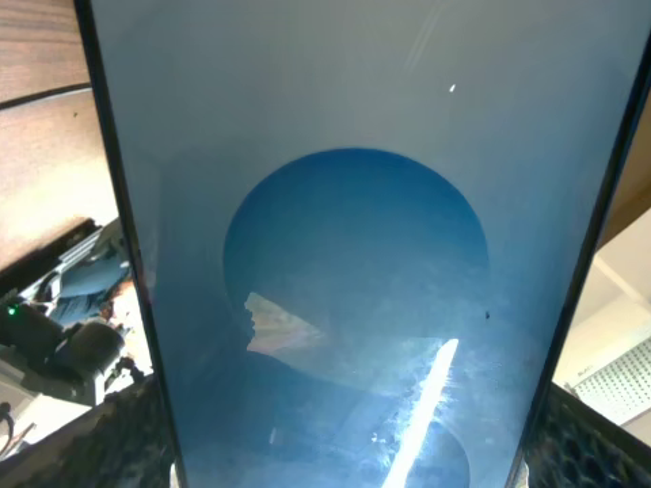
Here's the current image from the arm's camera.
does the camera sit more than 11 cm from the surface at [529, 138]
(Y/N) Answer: N
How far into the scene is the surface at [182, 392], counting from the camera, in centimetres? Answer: 9.2 cm
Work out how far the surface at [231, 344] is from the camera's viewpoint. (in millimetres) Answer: 86 mm
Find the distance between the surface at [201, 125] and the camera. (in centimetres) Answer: 7.0 cm
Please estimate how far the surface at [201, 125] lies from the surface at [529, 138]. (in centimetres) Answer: 5.1 cm
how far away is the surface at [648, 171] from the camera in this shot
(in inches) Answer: 32.7 in
